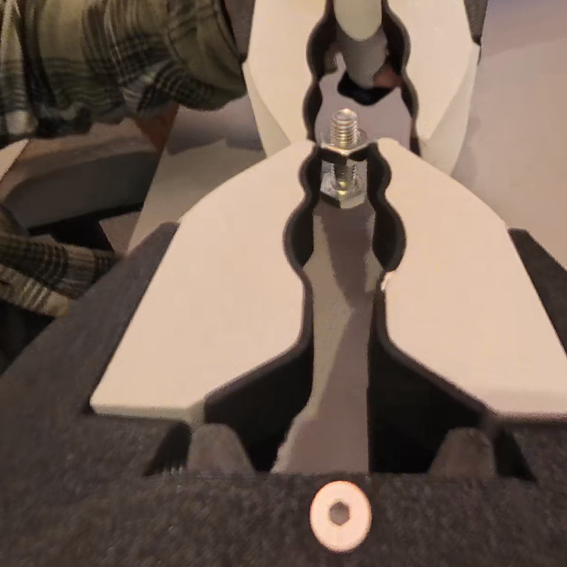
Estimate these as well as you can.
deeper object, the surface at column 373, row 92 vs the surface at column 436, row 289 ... The surface at column 373, row 92
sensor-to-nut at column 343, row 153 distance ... 5.1 in
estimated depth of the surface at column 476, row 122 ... 12.1 in
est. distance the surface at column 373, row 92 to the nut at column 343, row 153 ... 5.4 in
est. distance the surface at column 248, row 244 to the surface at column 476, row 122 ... 10.9 in
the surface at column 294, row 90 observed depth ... 6.0 in
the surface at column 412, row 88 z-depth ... 5.7 in
